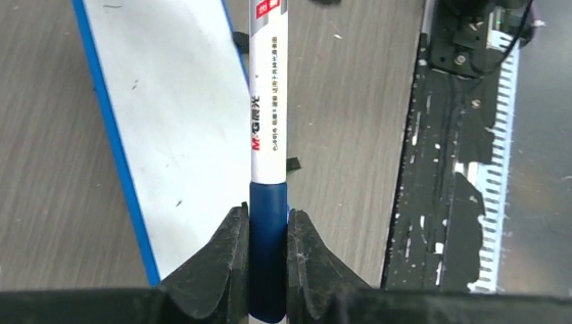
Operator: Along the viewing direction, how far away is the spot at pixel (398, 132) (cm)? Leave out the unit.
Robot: 50.4
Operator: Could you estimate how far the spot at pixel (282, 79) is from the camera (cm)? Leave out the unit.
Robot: 11.9
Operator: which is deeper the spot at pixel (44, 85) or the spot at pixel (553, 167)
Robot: spot at pixel (553, 167)
